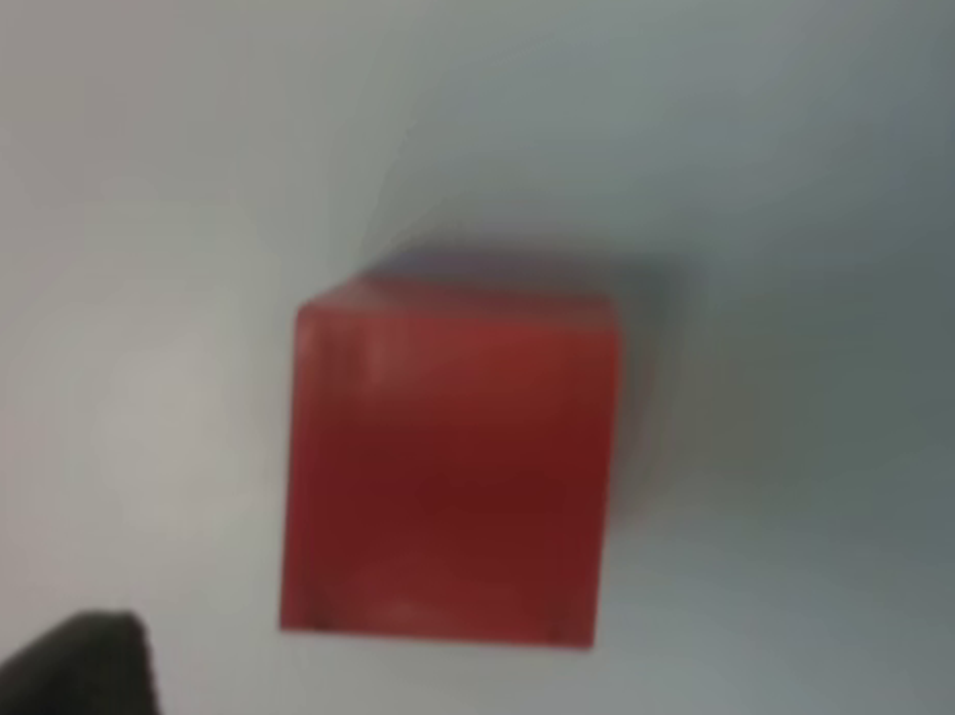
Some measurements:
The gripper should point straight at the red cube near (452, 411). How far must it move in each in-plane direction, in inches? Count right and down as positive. -0.8, -0.3
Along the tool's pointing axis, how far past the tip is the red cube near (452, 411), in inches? 1.6
